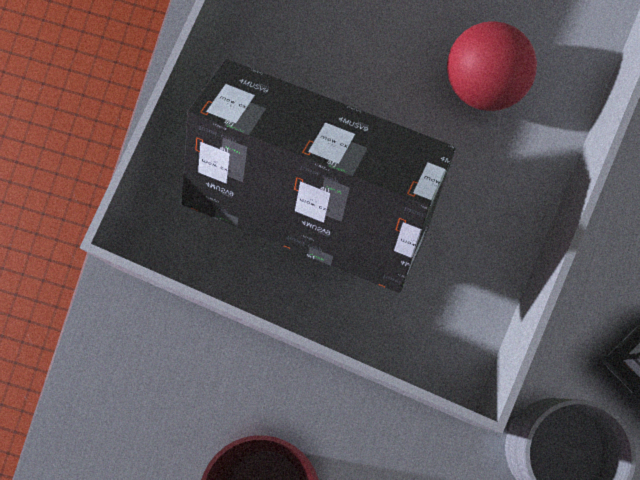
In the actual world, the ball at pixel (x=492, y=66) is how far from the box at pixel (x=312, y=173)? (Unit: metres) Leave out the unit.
0.182
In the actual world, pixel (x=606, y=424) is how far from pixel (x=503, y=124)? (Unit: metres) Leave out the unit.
0.240
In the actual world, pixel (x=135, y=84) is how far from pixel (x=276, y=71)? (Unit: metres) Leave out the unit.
0.672
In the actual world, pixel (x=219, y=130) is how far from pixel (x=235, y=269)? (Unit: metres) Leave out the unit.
0.166
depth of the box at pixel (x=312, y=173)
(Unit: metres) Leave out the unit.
0.677
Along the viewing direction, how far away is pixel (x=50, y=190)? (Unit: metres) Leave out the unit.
1.450
